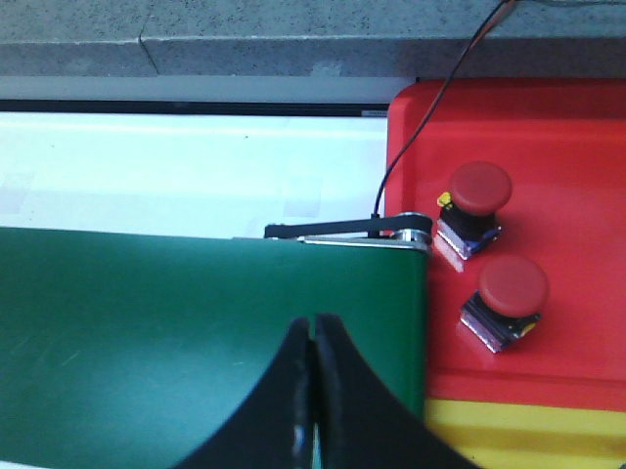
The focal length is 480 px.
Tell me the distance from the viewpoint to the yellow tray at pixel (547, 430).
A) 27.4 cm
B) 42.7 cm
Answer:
A
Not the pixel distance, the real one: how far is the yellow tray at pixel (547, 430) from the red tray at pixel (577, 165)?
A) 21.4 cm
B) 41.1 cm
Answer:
A
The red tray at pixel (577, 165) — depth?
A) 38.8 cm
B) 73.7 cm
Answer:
A
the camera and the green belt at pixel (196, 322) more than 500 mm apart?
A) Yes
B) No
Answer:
B
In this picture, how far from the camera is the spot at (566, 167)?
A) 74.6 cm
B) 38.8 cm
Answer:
B
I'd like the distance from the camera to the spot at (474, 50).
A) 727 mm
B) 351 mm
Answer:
B
